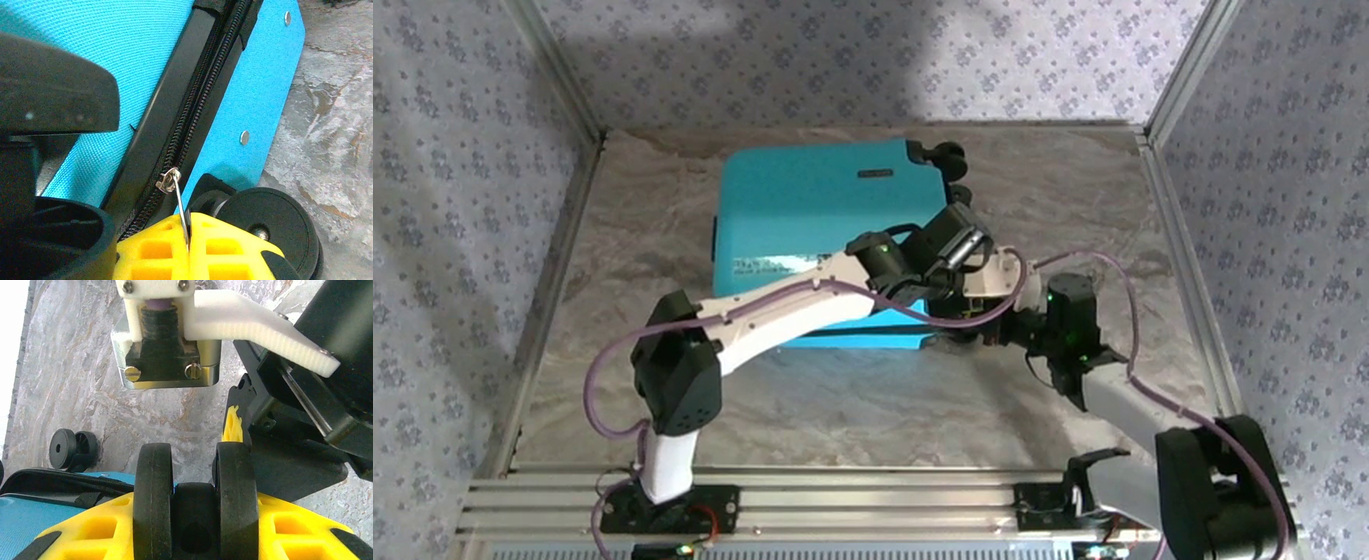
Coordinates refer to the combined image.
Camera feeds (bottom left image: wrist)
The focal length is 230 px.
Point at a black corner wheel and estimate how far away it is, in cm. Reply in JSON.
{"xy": [62, 449], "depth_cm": 32.1}
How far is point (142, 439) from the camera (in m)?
0.315
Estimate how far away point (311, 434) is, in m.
0.107
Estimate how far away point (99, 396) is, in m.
0.359
